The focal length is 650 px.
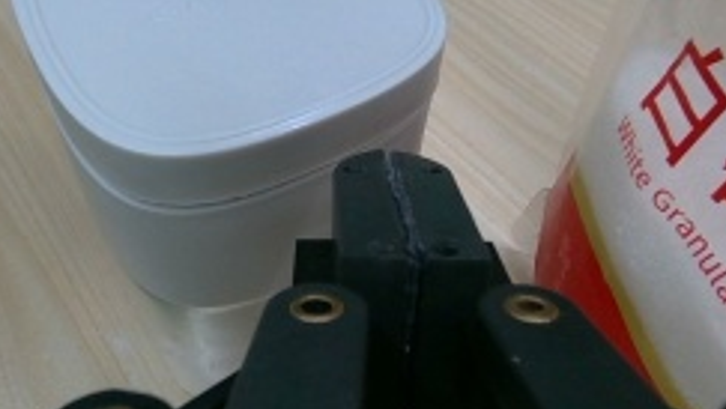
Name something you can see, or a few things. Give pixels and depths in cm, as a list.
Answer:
- white square lidded plastic container [222, 31]: 11.7 cm

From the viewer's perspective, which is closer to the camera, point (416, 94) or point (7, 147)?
point (416, 94)

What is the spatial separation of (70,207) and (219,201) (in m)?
0.14

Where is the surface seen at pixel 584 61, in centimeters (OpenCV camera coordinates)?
(9.9, -6.5, 29.4)

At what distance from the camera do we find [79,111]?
10.4 centimetres

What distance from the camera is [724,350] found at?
0.12 metres

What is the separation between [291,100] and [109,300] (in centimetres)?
12.9

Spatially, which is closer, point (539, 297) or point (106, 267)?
point (539, 297)

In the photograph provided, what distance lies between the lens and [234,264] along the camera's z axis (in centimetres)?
11.9

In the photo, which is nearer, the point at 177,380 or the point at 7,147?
the point at 177,380

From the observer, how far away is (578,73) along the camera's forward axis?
0.29m

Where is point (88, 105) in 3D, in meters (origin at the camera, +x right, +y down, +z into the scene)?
(-0.046, -0.016, 0.105)

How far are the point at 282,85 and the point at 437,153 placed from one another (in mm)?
149

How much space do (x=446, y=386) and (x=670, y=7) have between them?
97 mm

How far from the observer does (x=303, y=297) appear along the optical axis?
0.246 ft

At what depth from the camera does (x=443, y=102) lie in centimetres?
27.0

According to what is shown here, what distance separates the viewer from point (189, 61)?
0.11 m

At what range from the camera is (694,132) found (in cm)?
12.4
